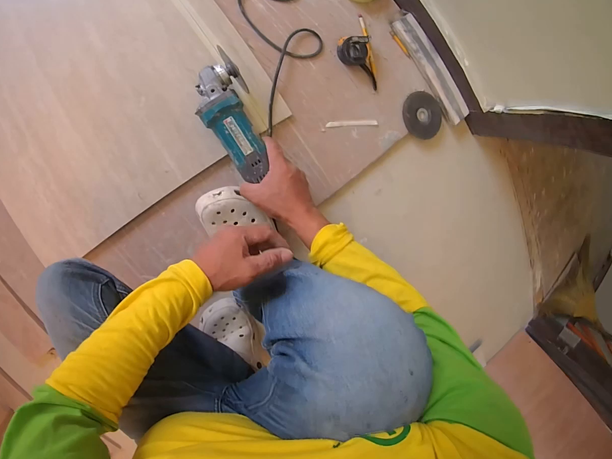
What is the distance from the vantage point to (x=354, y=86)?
1.841ft

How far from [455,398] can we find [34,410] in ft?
1.216

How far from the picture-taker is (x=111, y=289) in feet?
1.215

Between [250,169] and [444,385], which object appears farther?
[250,169]

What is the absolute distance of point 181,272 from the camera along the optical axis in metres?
0.338

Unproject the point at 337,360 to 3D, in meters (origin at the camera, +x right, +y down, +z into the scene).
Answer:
(0.024, 0.088, 0.199)

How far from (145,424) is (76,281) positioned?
23.0cm

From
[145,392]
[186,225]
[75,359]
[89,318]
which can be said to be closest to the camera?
[75,359]

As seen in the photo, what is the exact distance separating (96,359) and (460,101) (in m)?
0.790

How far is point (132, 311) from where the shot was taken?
30.8 centimetres

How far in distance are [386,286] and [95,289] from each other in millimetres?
387

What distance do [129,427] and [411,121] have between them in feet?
2.467

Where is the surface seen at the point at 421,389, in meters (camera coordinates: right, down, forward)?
(0.087, 0.111, 0.192)

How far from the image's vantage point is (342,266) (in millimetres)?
421

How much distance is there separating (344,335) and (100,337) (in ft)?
0.885

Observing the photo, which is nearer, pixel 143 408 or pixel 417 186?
pixel 143 408

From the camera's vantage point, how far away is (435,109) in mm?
610

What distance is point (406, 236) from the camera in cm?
71.3

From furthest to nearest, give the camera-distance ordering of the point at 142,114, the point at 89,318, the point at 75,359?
the point at 142,114 > the point at 89,318 > the point at 75,359

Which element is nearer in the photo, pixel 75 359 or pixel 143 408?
pixel 75 359

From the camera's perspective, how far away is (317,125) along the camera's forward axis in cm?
56.7

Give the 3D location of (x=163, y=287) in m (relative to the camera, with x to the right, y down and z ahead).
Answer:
(-0.162, 0.067, 0.328)

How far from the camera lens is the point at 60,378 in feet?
0.749
